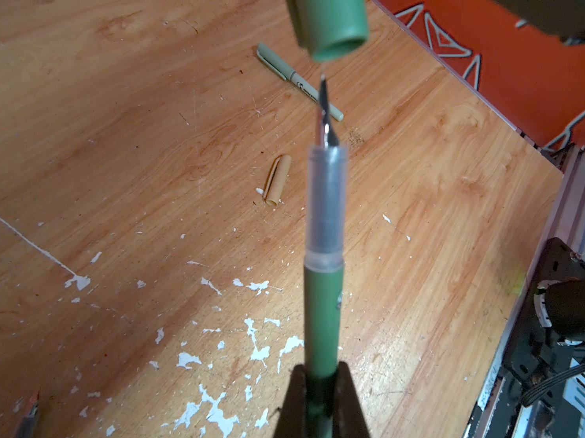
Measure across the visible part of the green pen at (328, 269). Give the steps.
Physical size ≈ 1.2 cm
Edge pixels: (304, 269), (343, 270)
Apparent size = √((343 − 304)² + (270 − 269)²) = 39 px
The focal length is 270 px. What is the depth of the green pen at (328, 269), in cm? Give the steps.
Depth = focal length × physical size ÷ apparent size = 270 × 1.2 ÷ 39 = 8.3 cm
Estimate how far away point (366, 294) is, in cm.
27.9
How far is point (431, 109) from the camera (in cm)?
39.9
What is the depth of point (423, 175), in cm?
35.3
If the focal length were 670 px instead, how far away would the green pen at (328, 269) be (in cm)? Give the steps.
Depth = focal length × physical size ÷ apparent size = 670 × 1.2 ÷ 39 = 20.6 cm
